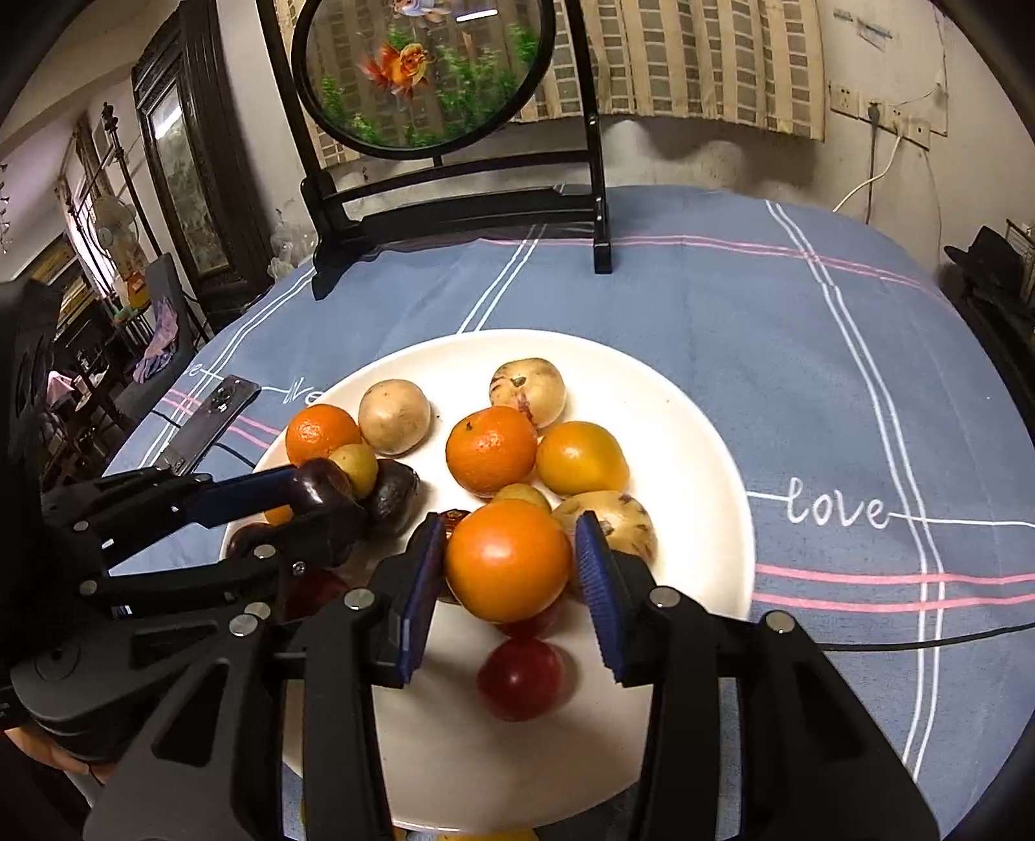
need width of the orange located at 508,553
around 3.3 cm

